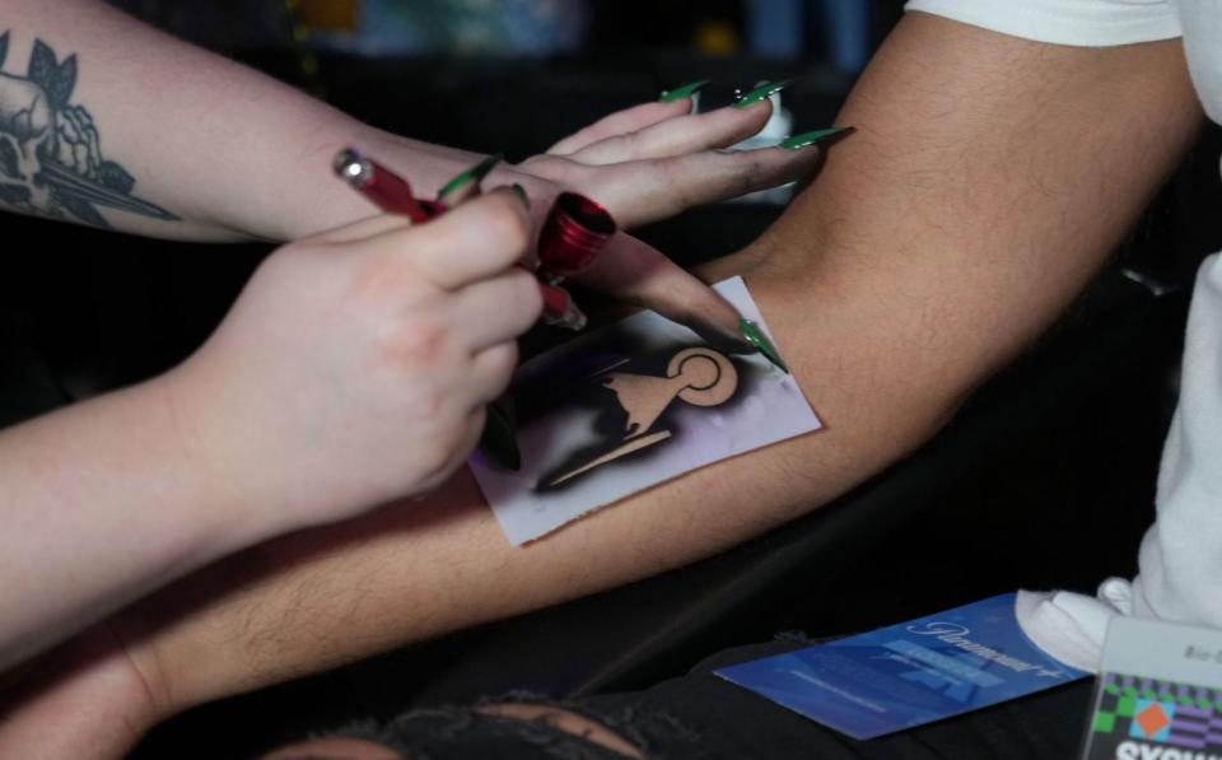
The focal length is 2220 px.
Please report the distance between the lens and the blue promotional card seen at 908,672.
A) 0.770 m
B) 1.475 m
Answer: A
